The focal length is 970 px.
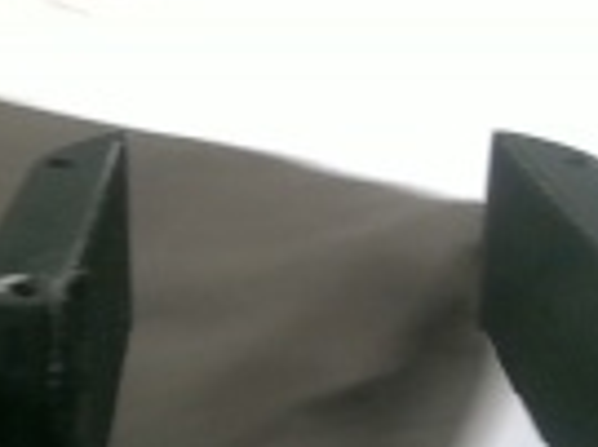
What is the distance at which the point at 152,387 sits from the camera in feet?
0.628

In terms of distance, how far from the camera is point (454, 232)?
0.656 feet

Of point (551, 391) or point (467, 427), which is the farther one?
point (467, 427)

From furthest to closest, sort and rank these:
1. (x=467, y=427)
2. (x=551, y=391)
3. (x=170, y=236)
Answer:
(x=170, y=236) > (x=467, y=427) > (x=551, y=391)

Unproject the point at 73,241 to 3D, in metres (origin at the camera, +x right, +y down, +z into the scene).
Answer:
(-0.019, 0.001, 0.079)

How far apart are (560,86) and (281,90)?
0.068 meters

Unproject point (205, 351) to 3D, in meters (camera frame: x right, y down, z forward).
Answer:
(-0.019, 0.025, 0.194)

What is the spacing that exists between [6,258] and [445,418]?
4.53 inches

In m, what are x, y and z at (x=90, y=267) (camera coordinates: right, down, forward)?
(-0.018, 0.004, 0.081)

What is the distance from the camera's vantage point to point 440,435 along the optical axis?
0.174 meters

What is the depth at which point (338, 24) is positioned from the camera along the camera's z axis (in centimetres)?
25.9

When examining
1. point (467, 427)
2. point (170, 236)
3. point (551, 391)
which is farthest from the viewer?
point (170, 236)

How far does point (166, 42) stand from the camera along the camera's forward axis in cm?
27.4

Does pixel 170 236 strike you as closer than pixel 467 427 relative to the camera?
No

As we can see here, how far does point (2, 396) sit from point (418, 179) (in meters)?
0.153

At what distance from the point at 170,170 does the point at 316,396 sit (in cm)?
7.8

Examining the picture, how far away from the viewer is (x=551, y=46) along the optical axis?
23.4 centimetres

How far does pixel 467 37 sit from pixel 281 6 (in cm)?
5.7

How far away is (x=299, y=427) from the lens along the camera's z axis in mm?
180

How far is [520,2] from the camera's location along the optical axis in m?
0.248

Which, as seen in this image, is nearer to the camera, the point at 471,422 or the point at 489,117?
the point at 471,422

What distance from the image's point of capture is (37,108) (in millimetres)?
266

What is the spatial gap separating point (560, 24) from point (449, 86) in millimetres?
32
